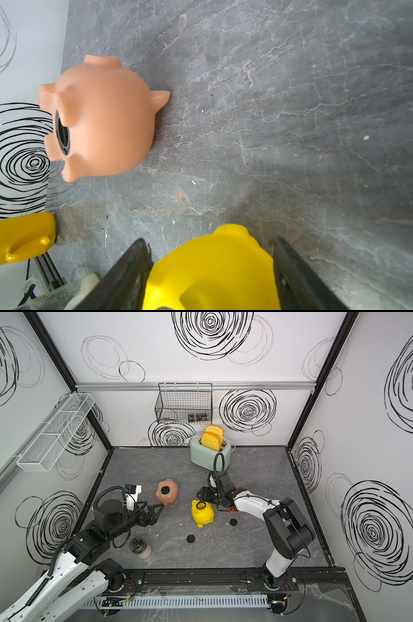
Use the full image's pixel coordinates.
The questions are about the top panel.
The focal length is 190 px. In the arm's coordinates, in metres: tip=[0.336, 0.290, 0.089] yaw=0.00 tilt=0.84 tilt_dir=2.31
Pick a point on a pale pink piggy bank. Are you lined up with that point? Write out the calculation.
Pale pink piggy bank: at (99, 122)
Where the gripper would land, going straight down: (268, 213)
Error right in the image ≈ -0.119 m
Error up in the image ≈ 0.070 m
Image right, in the arm's axes = (cos(yaw), sin(yaw)) = (cos(0.00), sin(0.00)) = (1.000, 0.000)
Image up, in the arm's axes = (-sin(yaw), cos(yaw)) = (0.000, 1.000)
Move = error right × image right + error up × image up = -0.119 × (1.000, 0.000) + 0.070 × (0.000, 1.000) = (-0.119, 0.070) m
Goal = tip + move = (0.336, 0.290) + (-0.119, 0.070) = (0.217, 0.360) m
Length of the move = √((-0.119)² + 0.070²) = 0.138 m
Lined up (within 0.02 m)? 0.138 ≥ 0.02, so no
